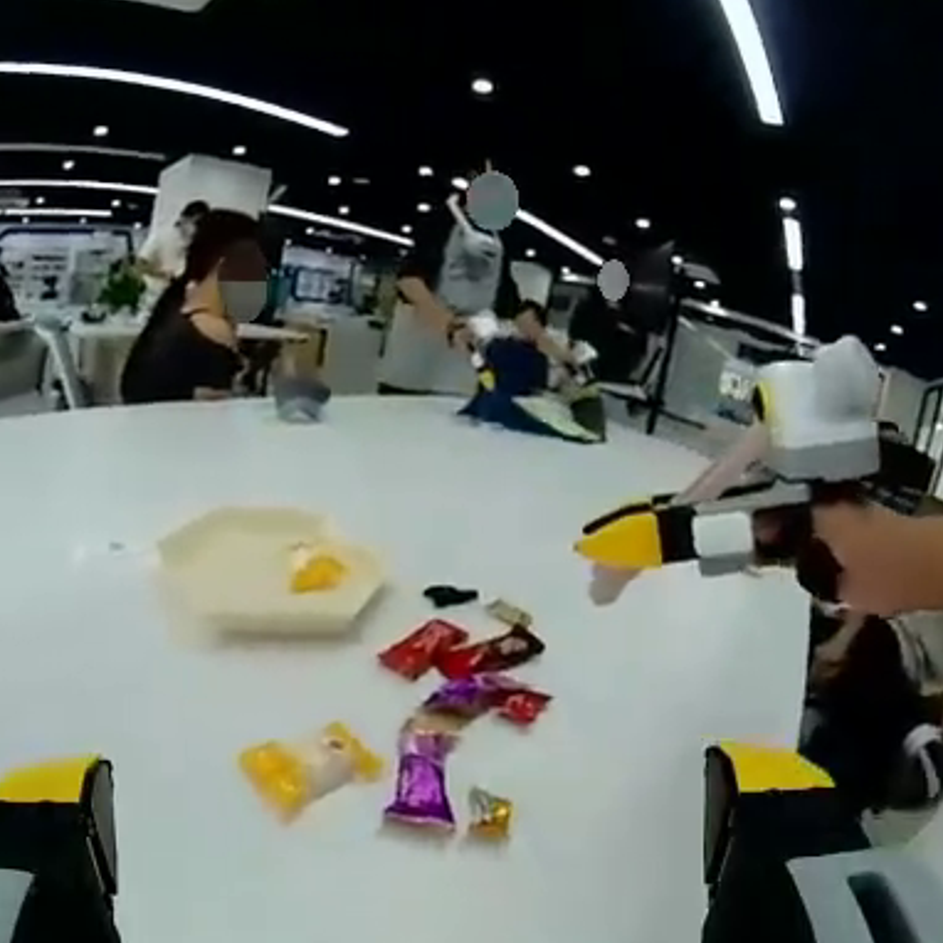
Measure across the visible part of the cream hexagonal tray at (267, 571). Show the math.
Real size ≈ 20.1 cm
Edge pixels: (159, 572), (381, 572)
Size in pixels = 381 - 159 = 222 px
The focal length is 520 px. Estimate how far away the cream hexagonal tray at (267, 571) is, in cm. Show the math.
Depth = focal length * real size / size in pixels = 520 * 20.1 / 222 = 47.1 cm
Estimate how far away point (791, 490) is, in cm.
21.4
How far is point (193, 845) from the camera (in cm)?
21.4
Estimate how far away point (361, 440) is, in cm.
97.0
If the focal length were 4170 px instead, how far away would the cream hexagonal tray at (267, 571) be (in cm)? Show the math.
Depth = focal length * real size / size in pixels = 4170 * 20.1 / 222 = 377.6 cm
